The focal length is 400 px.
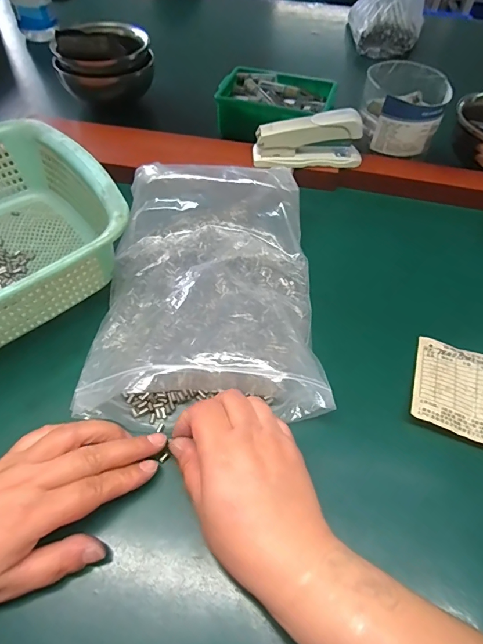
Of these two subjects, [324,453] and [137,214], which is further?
[137,214]

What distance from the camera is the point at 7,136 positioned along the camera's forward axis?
15.86 inches

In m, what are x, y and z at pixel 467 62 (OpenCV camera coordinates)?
(0.421, -0.485, 0.752)

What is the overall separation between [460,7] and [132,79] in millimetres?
589

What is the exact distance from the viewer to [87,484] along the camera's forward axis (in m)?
0.25

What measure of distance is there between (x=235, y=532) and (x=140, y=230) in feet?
0.94

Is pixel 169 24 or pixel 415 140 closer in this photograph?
pixel 415 140

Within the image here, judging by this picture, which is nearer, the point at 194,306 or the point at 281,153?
the point at 194,306

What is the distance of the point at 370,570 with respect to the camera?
0.716 feet

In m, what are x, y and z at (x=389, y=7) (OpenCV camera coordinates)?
(0.255, -0.541, 0.694)

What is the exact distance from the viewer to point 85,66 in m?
0.52

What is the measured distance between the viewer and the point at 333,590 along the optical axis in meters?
0.20

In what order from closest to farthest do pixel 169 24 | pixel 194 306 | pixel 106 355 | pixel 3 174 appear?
pixel 106 355, pixel 194 306, pixel 3 174, pixel 169 24

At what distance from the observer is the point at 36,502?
0.23 meters

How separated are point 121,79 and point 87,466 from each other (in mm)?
525

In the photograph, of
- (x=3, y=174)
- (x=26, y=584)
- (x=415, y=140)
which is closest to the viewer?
(x=26, y=584)

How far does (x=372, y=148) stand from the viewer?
498 mm

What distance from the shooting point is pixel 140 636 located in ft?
0.75

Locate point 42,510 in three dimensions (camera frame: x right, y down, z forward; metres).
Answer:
(-0.115, 0.109, 0.233)

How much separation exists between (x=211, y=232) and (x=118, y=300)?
11.4cm

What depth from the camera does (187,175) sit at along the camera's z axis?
37.6 cm

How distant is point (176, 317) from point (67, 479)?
0.16 meters

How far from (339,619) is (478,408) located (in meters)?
0.19
